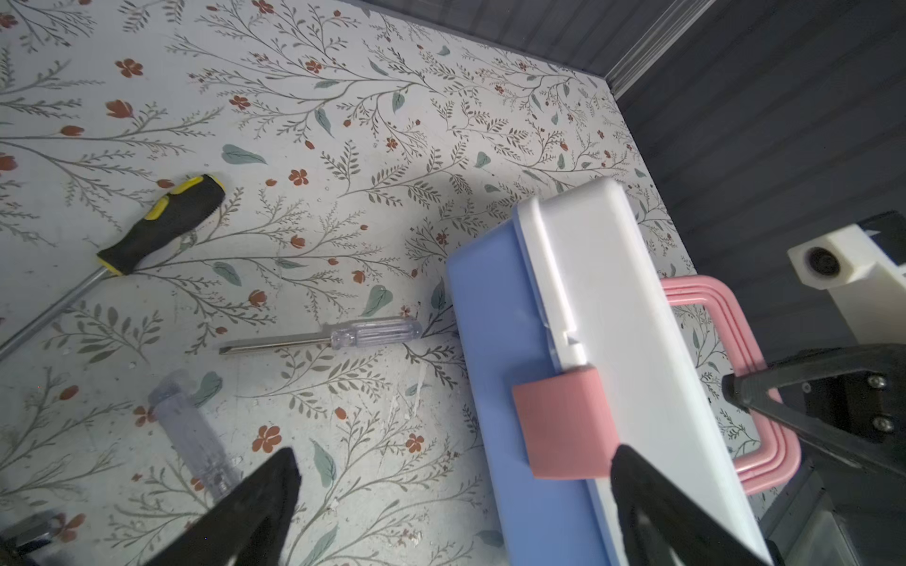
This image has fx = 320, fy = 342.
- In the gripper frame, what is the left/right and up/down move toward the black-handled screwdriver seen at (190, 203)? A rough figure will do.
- Left 180 millimeters and up 35 millimeters.
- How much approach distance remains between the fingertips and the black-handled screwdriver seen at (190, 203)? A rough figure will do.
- About 162 millimeters.
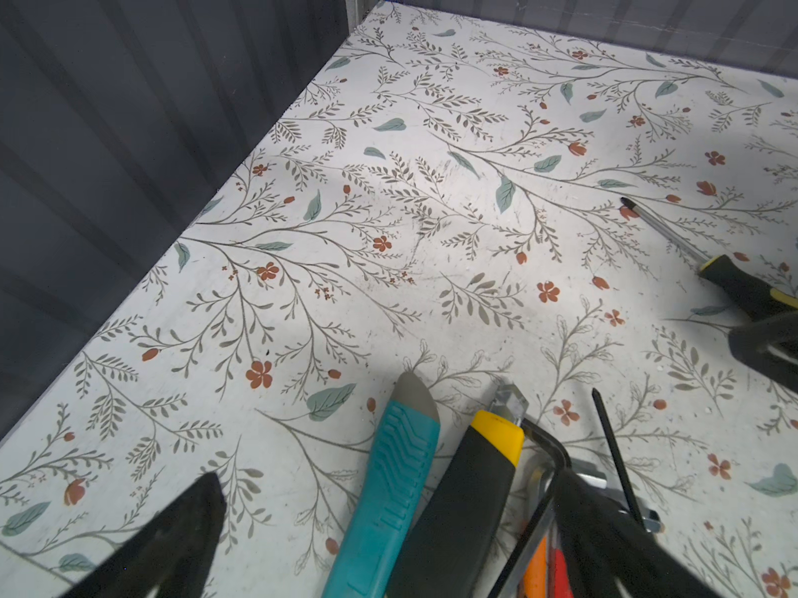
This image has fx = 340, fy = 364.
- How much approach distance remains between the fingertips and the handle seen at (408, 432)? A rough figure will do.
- About 78 millimeters.
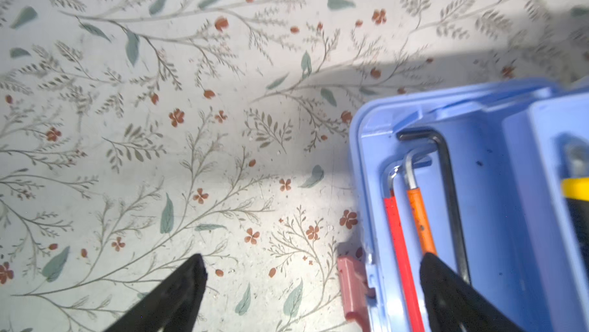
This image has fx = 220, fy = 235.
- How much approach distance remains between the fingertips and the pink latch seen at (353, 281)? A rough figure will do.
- About 63 millimeters.
